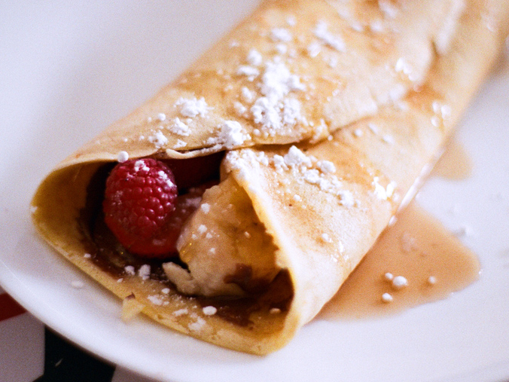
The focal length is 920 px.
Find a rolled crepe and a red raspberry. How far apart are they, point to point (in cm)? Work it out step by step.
Rolled crepe: at (306, 123), depth ≈ 23.5 cm
Red raspberry: at (141, 205), depth ≈ 21.9 cm
Gap across the image ≈ 4.4 cm
Depth gap = 23.5 - 21.9 = 1.6 cm
Distance = √(gap across the image² + depth gap²) = √(4.4² + 1.6²) = 4.7 cm
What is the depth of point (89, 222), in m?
0.235
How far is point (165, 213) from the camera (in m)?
0.222
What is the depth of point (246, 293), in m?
0.224
